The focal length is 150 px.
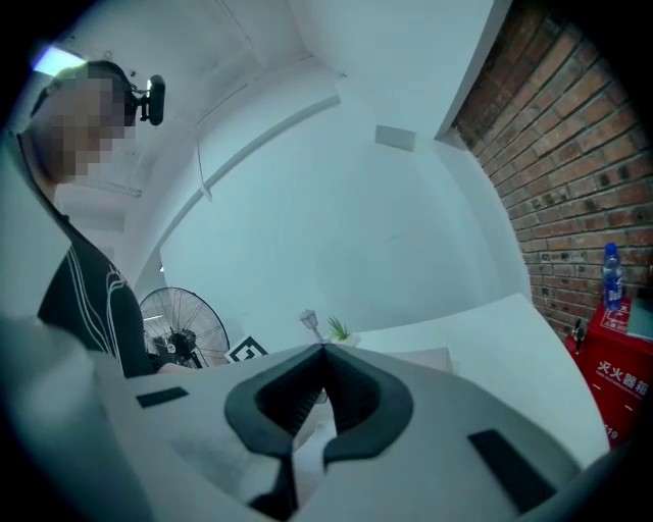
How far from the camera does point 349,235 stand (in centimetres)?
78.1

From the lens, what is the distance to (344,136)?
30.81 inches

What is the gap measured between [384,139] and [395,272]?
0.73 metres

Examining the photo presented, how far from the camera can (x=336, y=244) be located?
79.6 cm

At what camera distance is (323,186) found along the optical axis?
0.81 m

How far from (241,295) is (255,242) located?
0.36 meters

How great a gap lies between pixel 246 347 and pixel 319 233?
66.4 cm

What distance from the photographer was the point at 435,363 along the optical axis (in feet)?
0.66

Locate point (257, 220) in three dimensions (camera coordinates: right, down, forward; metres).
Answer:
(-0.438, -0.261, 0.900)

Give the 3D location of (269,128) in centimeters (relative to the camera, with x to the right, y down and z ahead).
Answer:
(-40.4, -93.8, 84.5)

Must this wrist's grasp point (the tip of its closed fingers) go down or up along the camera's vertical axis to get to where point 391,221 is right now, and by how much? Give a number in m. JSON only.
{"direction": "up", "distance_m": 0.260}

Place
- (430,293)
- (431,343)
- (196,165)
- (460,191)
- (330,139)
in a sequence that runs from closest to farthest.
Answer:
(431,343), (460,191), (430,293), (330,139), (196,165)

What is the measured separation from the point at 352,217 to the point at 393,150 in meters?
0.47

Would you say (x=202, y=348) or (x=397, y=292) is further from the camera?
(x=202, y=348)

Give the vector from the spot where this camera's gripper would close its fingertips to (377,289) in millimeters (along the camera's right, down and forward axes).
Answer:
(257, 82, 645)

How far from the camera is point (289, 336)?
85.6cm

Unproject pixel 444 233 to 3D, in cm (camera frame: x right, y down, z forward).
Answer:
(59.7, -14.6, 67.2)

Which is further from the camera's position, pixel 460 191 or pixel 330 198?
pixel 330 198

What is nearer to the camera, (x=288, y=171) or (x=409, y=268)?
(x=409, y=268)

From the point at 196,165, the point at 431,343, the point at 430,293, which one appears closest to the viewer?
the point at 431,343

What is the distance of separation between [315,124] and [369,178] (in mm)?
559

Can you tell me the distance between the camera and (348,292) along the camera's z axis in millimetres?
783

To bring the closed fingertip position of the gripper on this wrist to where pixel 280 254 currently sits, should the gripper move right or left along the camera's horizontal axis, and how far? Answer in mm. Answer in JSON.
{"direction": "left", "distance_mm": 266}

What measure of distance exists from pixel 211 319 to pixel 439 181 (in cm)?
169.3

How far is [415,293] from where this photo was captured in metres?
0.71

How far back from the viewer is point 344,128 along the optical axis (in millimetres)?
782

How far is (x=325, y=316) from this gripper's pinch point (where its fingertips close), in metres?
0.74
